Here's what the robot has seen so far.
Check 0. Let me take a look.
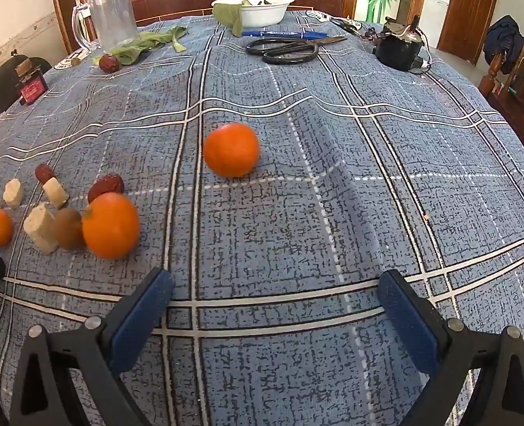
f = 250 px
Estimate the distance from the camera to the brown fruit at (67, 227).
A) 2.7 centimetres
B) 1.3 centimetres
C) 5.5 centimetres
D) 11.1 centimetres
D
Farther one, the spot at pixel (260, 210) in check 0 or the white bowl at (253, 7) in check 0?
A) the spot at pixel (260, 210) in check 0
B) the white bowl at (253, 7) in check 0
B
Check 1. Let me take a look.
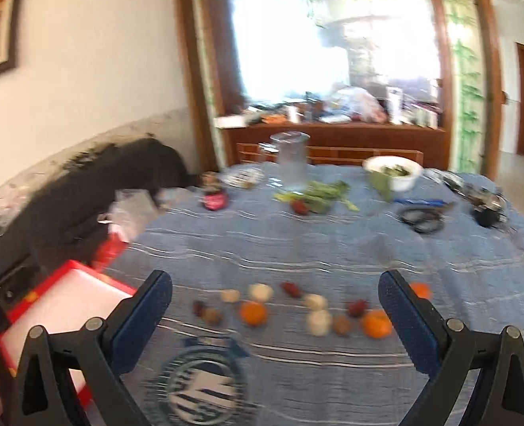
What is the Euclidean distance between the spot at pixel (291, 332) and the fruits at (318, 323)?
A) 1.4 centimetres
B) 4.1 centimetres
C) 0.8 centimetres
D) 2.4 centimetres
B
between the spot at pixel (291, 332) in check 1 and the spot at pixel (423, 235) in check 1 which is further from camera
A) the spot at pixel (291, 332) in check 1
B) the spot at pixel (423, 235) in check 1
B
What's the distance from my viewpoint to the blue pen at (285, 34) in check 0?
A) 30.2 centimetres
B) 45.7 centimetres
A
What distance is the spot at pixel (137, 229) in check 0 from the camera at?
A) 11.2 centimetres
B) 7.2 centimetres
A
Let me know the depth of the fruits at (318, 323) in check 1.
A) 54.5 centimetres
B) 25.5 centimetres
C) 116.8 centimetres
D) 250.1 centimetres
B
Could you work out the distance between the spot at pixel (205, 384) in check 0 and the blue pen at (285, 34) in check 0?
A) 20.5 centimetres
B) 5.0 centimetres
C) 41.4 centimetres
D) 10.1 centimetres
C
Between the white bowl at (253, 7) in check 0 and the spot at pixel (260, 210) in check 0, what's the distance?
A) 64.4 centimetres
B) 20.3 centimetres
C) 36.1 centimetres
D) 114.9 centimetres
C
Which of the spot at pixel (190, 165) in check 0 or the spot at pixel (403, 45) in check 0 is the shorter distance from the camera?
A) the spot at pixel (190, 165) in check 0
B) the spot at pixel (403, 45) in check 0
A
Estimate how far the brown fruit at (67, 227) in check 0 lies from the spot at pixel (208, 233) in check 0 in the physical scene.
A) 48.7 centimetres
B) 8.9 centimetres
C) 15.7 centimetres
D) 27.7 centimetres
B
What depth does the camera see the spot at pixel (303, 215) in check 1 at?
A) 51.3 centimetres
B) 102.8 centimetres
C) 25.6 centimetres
A
